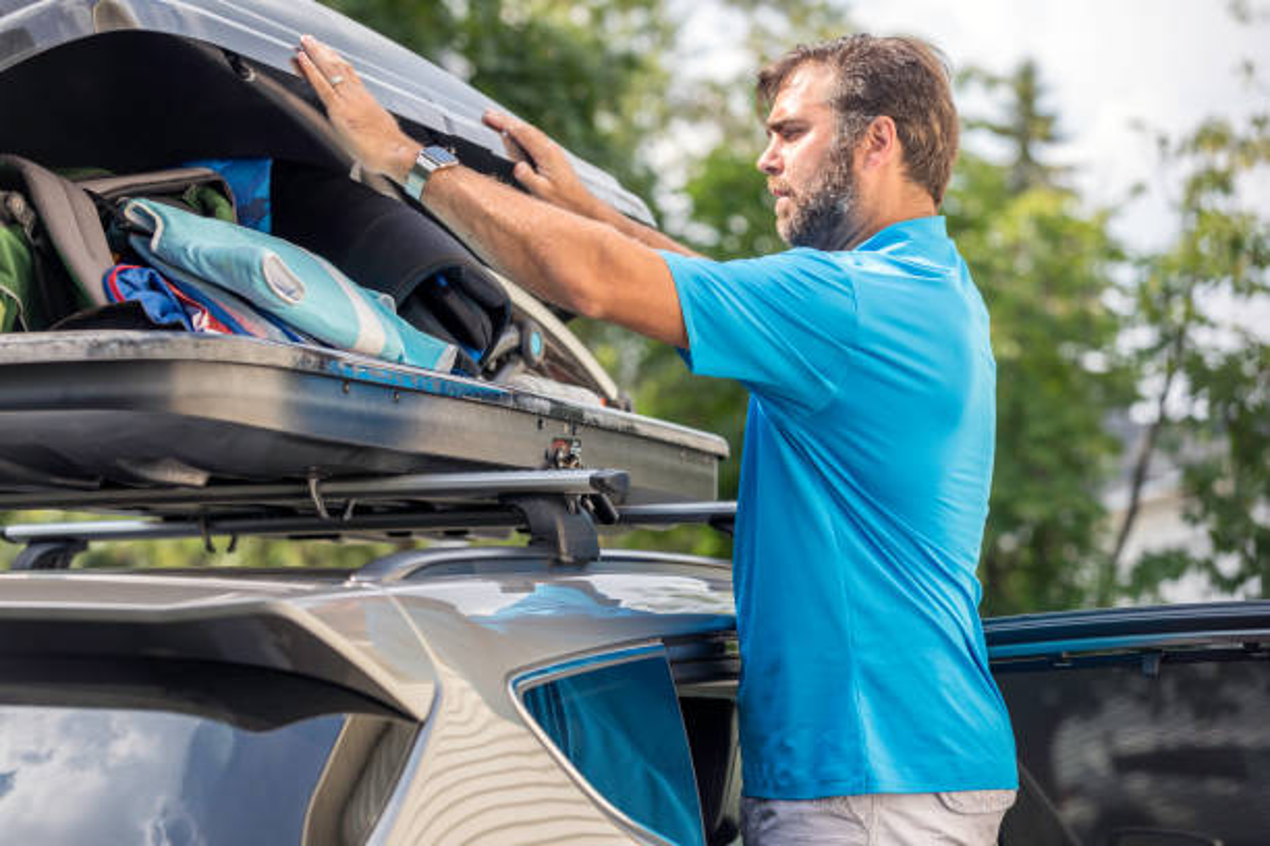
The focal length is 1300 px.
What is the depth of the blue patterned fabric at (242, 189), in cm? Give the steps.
Endpoints: (185, 166), (272, 166)
Real span ~ 17.5 cm
Span in pixels = 272 - 185 = 87 px
Distance from the camera = focal length * real span / span in pixels = 1300 * 17.5 / 87 = 261.5 cm
